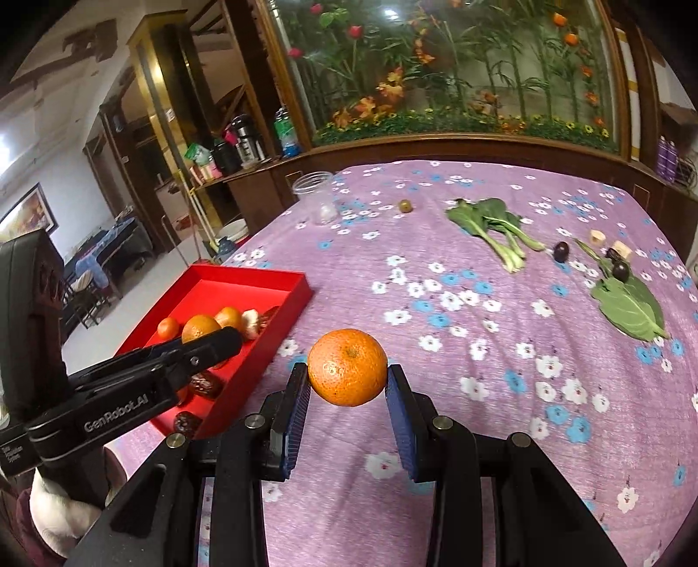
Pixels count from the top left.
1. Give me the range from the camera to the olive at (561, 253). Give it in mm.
Around 257 millimetres.
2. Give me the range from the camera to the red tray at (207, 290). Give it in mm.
Around 392 millimetres.
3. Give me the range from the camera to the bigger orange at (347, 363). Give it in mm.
Around 109 millimetres.
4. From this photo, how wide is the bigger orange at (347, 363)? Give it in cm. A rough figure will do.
Around 3 centimetres.
